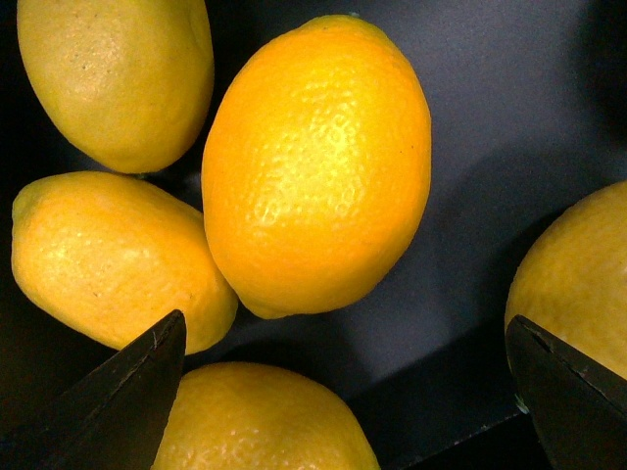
Input: the camera and the dark bin floor at (490, 117) more than 0.3 m apart? Write 1 for yes and 0 for no.
Output: 0
Input: farther from camera: point (89, 278) than the bright yellow-orange oval lemon at (313, 166)? Write 1 for yes and 0 for no.
Output: 1
Input: Which has more distance from the camera: point (230, 243) or point (506, 225)?
Output: point (506, 225)
